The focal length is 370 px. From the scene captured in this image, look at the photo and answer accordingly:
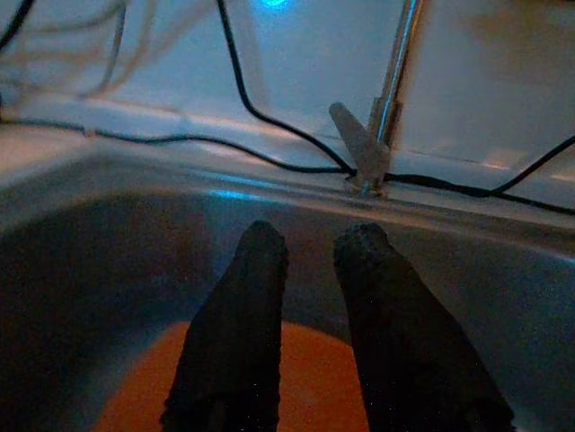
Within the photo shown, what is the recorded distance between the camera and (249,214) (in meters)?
0.32

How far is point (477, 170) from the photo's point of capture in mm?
371

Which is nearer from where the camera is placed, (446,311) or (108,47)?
(446,311)

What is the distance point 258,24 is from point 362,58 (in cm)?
10.6

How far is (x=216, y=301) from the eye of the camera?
68 mm

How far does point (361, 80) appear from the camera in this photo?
1.152 ft

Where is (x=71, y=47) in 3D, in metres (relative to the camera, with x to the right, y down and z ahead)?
(-0.220, -0.170, 0.360)

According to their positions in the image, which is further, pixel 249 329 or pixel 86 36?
pixel 86 36

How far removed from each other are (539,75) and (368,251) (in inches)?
14.00

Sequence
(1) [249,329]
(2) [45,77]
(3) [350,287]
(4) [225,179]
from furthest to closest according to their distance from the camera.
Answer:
(2) [45,77] > (4) [225,179] > (3) [350,287] > (1) [249,329]

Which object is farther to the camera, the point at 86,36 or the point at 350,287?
the point at 86,36

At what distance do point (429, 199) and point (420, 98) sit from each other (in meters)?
0.10

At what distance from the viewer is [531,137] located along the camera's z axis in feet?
1.16

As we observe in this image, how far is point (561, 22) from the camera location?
31.0cm

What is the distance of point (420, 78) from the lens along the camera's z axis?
13.58 inches

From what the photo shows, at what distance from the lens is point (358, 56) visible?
34.4cm

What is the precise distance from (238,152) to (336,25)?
0.16m

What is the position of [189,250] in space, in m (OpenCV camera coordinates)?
(-0.091, 0.035, 0.331)

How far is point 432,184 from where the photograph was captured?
0.38 metres

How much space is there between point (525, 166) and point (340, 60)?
0.22 meters

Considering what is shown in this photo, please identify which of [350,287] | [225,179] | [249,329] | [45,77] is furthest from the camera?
[45,77]

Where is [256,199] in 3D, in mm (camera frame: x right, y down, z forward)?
(-27, -12, 318)

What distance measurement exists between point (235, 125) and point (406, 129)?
0.18 m
